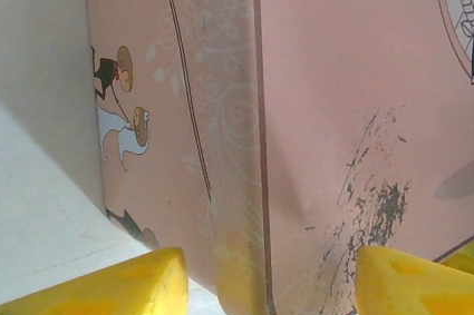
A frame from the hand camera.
<question>How far does the hand have to reach forward to get level with the box @ (351, 62), in cm? A rough figure will do.</question>
<answer>2 cm</answer>
<question>Within 3 cm, is the end effector aimed at the box @ (351, 62)?
(A) No
(B) Yes</question>
<answer>A</answer>
